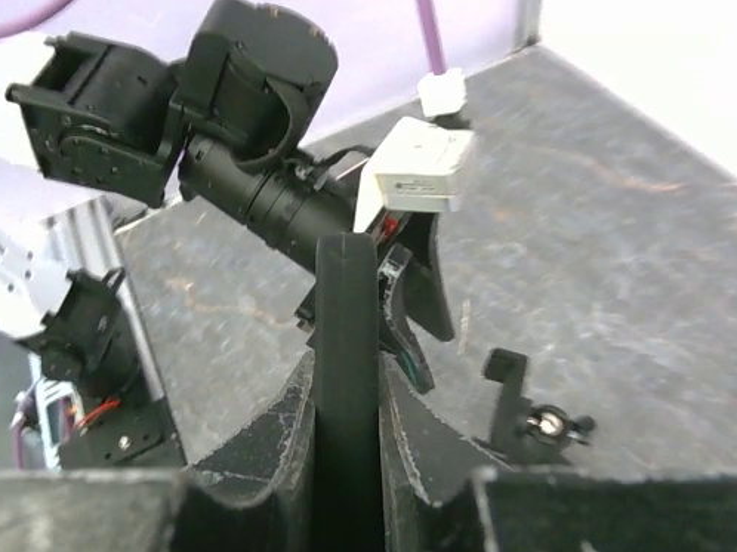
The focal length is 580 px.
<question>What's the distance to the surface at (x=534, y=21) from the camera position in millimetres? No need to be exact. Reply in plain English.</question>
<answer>Roughly 944 mm from the viewpoint.</answer>
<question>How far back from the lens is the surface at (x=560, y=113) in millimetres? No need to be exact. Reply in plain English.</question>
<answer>It's 811 mm away.</answer>
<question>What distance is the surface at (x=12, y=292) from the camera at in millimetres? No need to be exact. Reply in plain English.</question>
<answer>The depth is 466 mm.</answer>
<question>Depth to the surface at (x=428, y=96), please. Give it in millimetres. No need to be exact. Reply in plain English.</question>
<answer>Its depth is about 291 mm.</answer>
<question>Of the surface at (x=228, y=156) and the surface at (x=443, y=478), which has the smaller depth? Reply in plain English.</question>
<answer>The surface at (x=443, y=478) is closer.</answer>
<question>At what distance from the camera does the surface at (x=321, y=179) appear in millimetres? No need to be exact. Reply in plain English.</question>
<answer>337 mm, roughly.</answer>
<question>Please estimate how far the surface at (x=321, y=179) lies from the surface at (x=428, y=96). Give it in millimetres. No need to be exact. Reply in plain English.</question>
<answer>Best guess: 81 mm.</answer>
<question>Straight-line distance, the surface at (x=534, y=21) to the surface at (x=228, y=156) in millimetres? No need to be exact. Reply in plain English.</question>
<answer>Roughly 797 mm.</answer>
